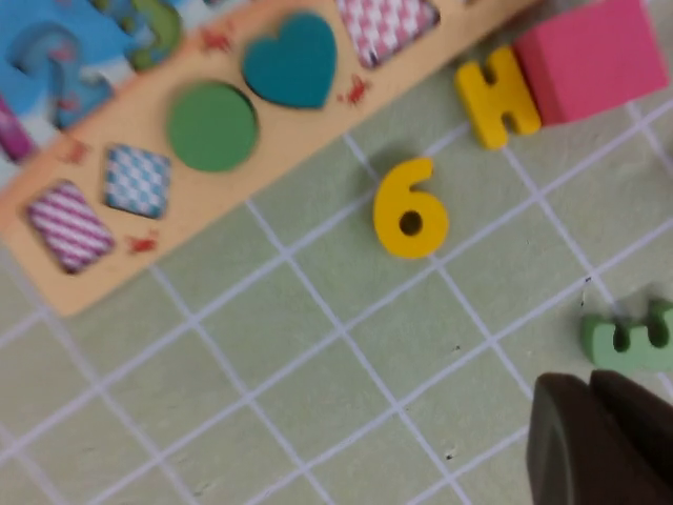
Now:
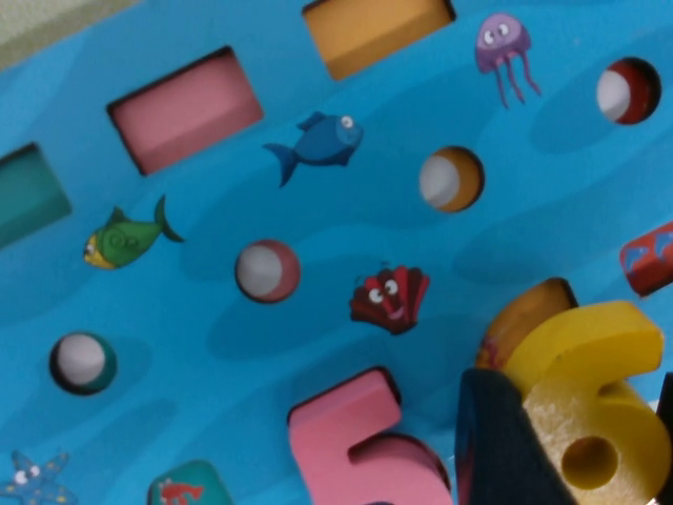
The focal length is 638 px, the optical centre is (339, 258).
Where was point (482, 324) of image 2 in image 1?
out of view
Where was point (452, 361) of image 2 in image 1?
out of view
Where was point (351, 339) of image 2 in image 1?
out of view
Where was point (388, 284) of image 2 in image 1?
out of view
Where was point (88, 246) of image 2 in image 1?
out of view
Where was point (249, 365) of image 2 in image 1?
out of view
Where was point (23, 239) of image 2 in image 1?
out of view
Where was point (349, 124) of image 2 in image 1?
out of view
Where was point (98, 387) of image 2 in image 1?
out of view
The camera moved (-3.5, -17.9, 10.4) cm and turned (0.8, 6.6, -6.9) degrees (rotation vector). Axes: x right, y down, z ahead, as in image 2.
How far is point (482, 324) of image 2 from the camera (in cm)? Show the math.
In image 1: out of view, so can't triangulate
Depth ≈ 12.7 cm
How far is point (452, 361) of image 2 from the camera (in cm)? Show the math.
In image 1: out of view, so can't triangulate
Depth ≈ 12.8 cm
